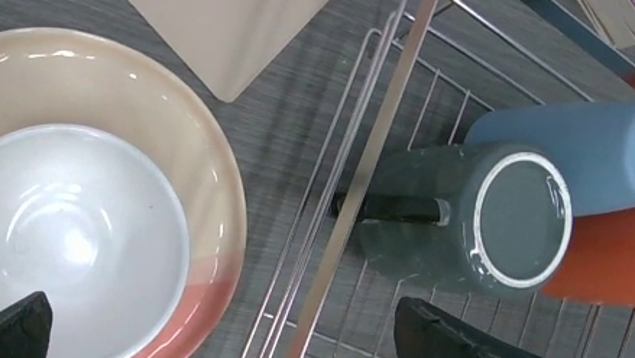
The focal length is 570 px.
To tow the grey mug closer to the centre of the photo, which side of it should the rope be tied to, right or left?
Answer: left
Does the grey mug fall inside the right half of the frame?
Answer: yes
